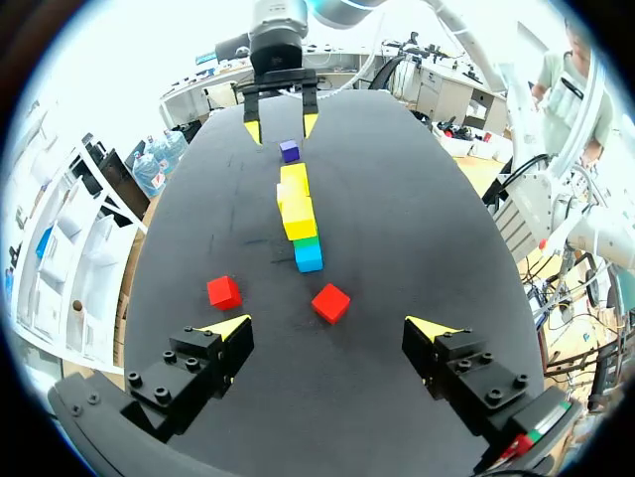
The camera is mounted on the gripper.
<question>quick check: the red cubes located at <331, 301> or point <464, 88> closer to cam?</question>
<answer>the red cubes located at <331, 301></answer>
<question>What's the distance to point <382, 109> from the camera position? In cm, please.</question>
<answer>approx. 52.6 cm</answer>
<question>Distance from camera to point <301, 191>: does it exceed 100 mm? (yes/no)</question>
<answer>yes</answer>
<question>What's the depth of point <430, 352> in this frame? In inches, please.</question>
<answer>approx. 2.8 in</answer>
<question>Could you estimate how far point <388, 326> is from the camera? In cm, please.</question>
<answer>approx. 22.4 cm</answer>
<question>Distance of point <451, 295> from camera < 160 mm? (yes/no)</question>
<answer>no</answer>
